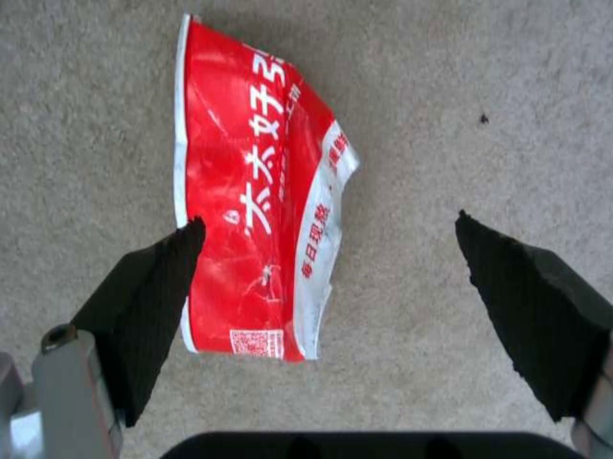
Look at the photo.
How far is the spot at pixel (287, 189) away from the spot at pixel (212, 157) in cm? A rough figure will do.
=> 5
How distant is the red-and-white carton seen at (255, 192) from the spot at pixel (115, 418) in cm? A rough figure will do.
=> 13
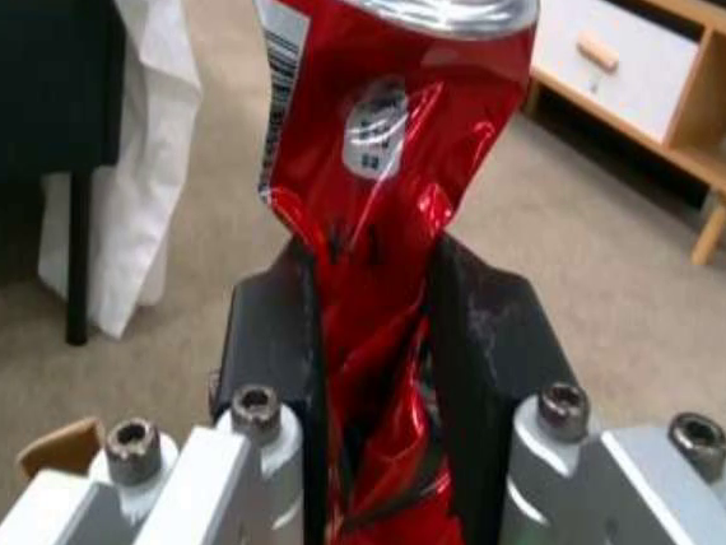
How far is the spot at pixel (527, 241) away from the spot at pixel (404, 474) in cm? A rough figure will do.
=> 129
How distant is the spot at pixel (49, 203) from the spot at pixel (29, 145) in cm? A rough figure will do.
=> 16
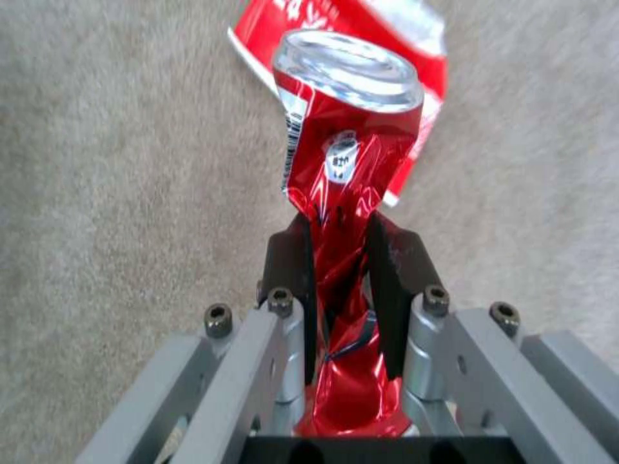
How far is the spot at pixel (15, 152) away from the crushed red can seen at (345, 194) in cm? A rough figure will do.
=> 29
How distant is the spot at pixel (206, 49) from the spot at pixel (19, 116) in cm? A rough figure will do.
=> 15
